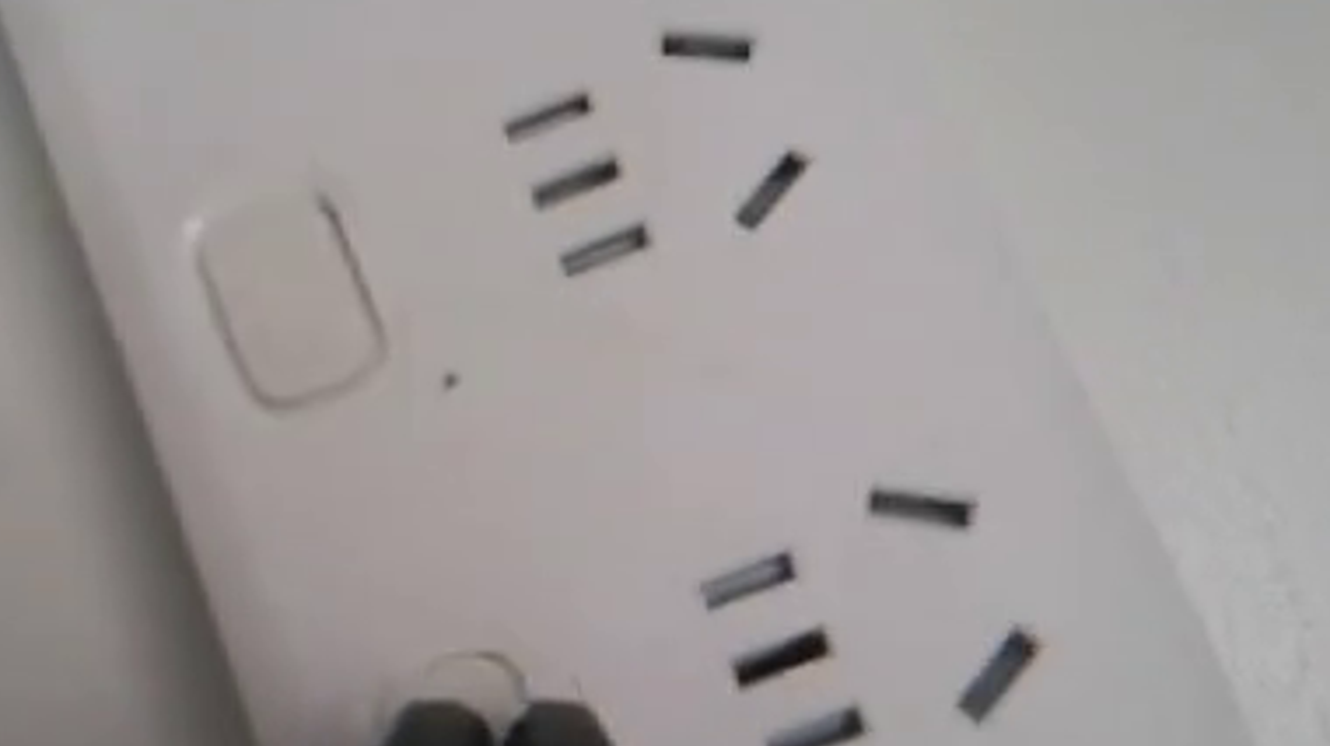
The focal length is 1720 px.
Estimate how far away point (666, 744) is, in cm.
13.1
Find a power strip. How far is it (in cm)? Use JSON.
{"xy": [589, 351], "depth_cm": 13.9}
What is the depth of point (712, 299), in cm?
13.8
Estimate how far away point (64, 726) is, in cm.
16.6
